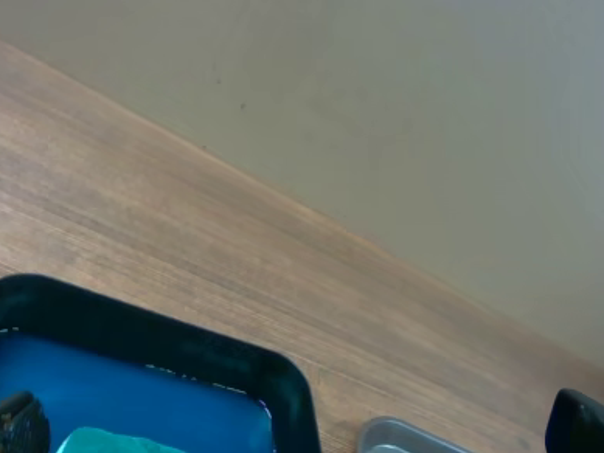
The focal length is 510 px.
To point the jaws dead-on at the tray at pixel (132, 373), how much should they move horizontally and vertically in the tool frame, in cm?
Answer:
Left 9.6 centimeters and down 12.6 centimeters
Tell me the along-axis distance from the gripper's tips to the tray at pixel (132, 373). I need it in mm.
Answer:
158 millimeters
